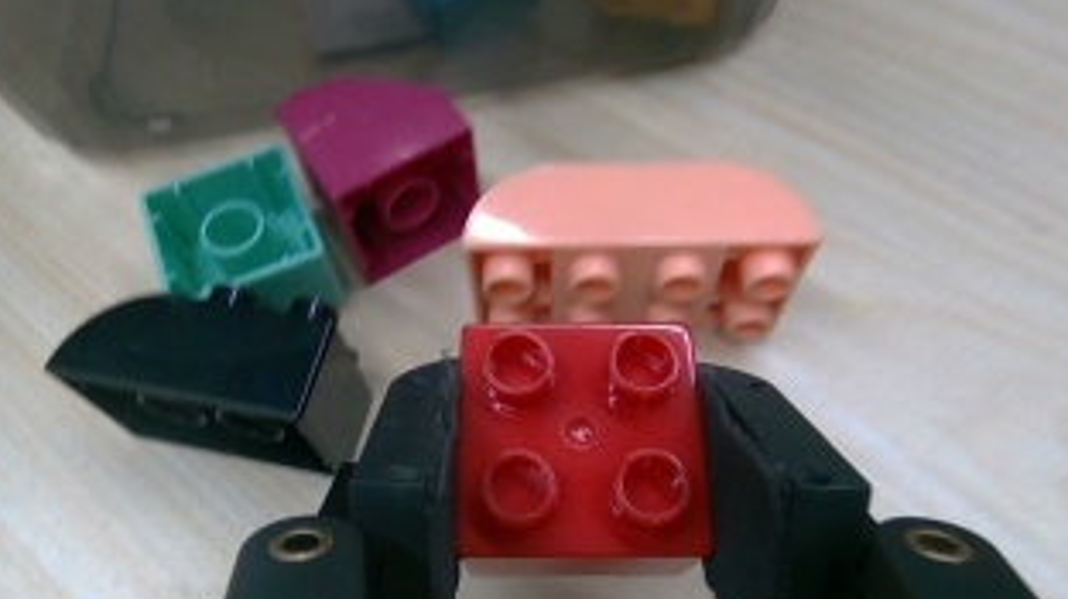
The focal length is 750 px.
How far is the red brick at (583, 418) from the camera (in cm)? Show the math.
Actual size ≈ 3.2 cm
Edge pixels: (583, 326), (583, 559)
Size in the image = 559 - 326 = 233 px
Depth = focal length * actual size / size in the image = 750 * 3.2 / 233 = 10.3 cm
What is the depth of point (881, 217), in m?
0.172
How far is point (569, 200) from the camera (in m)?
0.138
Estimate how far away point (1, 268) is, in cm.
17.8
